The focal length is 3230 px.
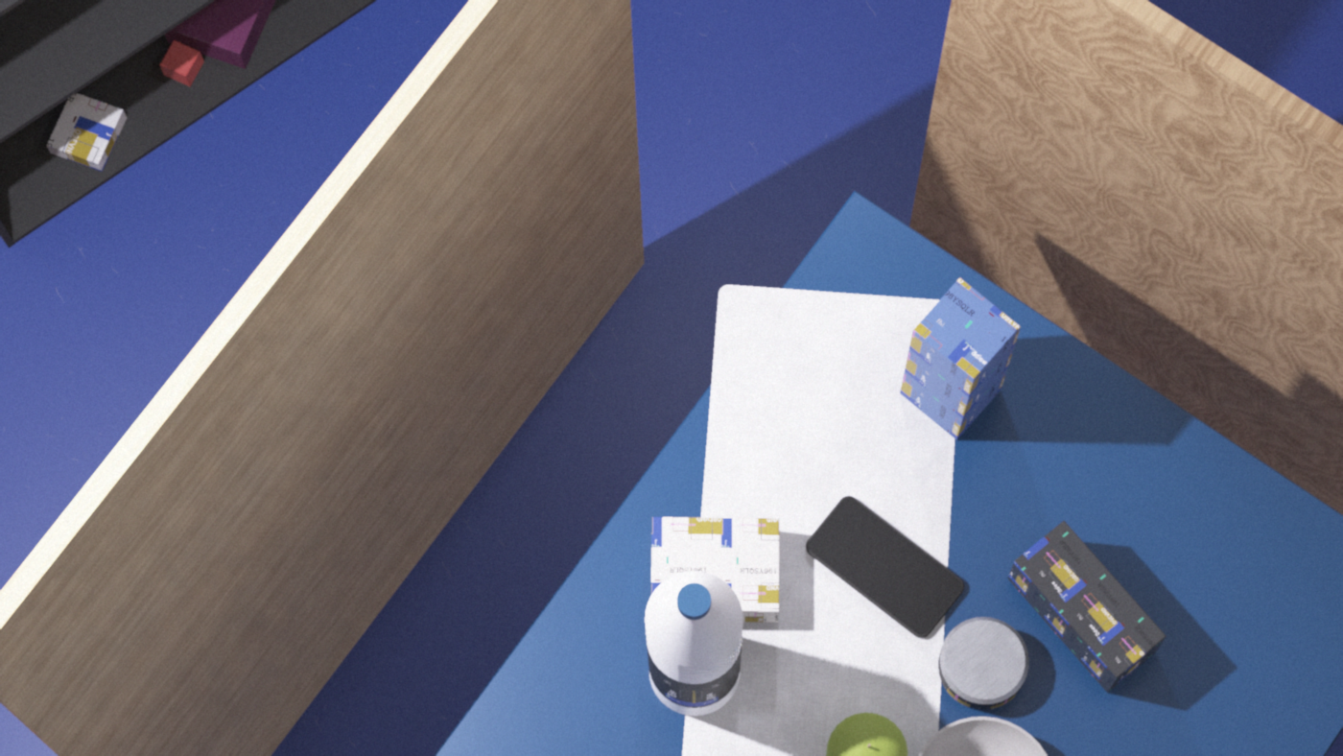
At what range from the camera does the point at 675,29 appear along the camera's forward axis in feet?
13.500

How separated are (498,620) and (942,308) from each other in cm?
106.6

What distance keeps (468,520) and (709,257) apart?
0.447 m

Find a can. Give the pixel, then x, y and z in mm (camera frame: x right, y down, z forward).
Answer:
(983, 663), at (298, 272, 3084)

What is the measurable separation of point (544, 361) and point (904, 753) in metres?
0.978

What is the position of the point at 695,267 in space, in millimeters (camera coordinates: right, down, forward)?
(30, -138, 4023)

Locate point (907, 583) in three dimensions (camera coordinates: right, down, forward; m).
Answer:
(0.229, 0.200, 3.135)

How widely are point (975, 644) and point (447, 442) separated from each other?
82.7 cm

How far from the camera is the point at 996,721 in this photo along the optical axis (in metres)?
3.068

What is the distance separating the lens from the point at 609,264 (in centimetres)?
386.1

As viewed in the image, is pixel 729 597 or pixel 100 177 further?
pixel 100 177

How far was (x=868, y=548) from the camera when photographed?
3145 mm

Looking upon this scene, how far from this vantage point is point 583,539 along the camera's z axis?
3924mm

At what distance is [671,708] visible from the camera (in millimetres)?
3107

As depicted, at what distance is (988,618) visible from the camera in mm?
3100

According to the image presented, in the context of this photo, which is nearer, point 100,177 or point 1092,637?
point 1092,637

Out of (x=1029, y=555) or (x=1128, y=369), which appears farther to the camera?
(x=1128, y=369)

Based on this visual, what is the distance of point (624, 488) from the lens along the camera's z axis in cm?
394.2
